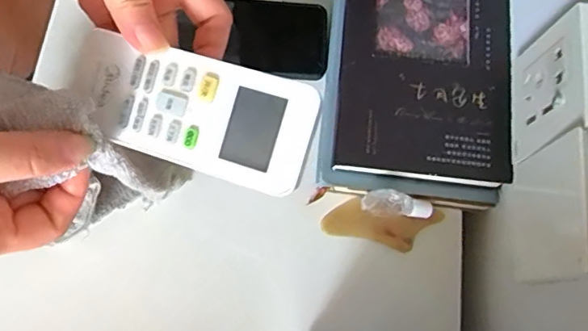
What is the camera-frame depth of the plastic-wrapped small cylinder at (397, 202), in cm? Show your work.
Edges: (361, 201), (432, 206)
Actual size parallel to the image plane: about 5.7 cm
Size in the image = sqrt((432 - 361)^2 + (206 - 201)^2) = 71 px
Focal length: about 500 px
Distance from the camera = focal length * actual size / size in the image = 500 * 5.7 / 71 = 40.1 cm
